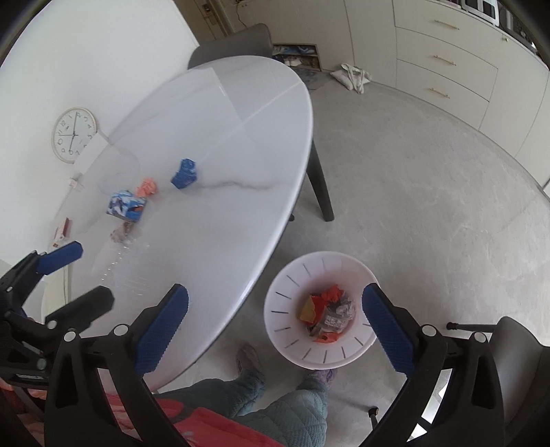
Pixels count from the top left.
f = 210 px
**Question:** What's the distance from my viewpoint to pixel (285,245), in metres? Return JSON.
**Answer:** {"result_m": 1.023}

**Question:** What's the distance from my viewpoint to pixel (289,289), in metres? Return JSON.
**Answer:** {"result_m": 0.506}

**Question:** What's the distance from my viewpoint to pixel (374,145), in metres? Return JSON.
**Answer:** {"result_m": 1.123}

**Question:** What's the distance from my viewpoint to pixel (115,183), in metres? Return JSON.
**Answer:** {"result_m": 0.441}

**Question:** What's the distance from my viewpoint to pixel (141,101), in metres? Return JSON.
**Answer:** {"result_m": 0.713}

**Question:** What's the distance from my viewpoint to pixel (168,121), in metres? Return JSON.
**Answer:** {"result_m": 0.484}

